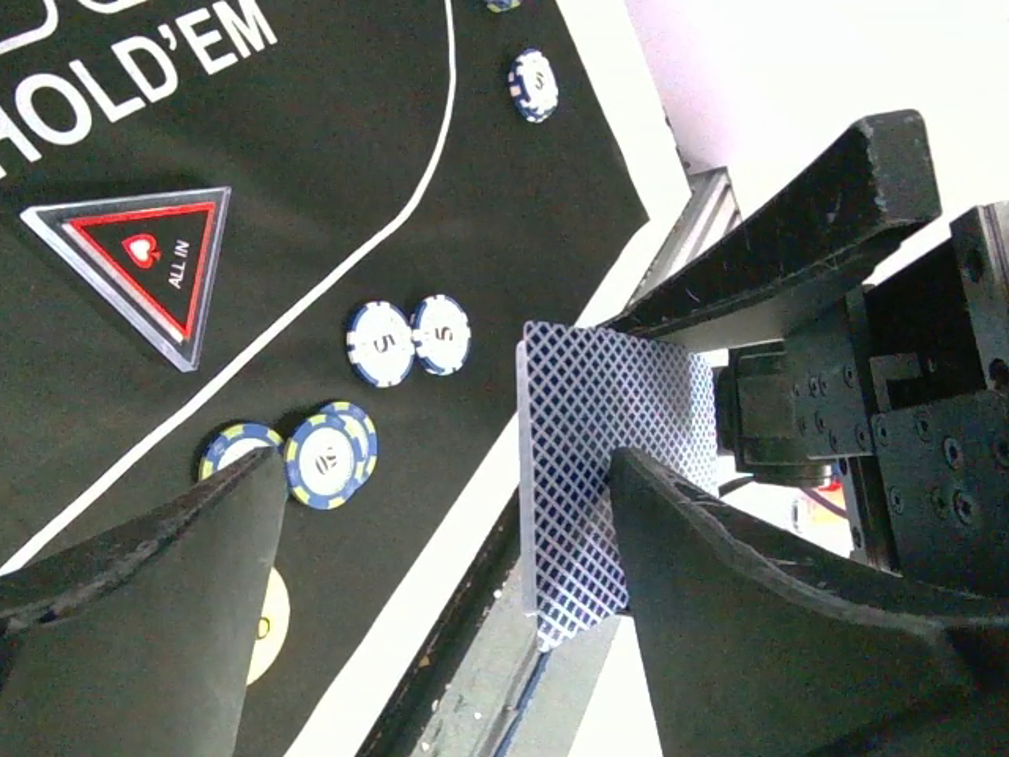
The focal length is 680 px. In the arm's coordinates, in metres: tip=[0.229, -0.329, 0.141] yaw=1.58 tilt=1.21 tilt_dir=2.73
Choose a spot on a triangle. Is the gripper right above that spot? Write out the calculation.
Triangle: at (137, 243)
Going straight down, the gripper lands at: (164, 466)
Gap right in the picture ≈ -0.018 m
Gap up in the picture ≈ 0.075 m
Picture right, in the arm's axes = (cos(yaw), sin(yaw)) = (cos(1.58), sin(1.58)) = (-0.009, 1.000)
Picture up, in the arm's axes = (-sin(yaw), cos(yaw)) = (-1.000, -0.009)
Move = gap right × picture right + gap up × picture up = -0.018 × (-0.009, 1.000) + 0.075 × (-1.000, -0.009) = (-0.075, -0.019) m
New position = tip + move = (0.229, -0.329) + (-0.075, -0.019) = (0.154, -0.348) m
Length of the move = √((-0.075)² + (-0.019)²) = 0.077 m
Lined up (within 0.02 m)? 0.077 ≥ 0.02, so no
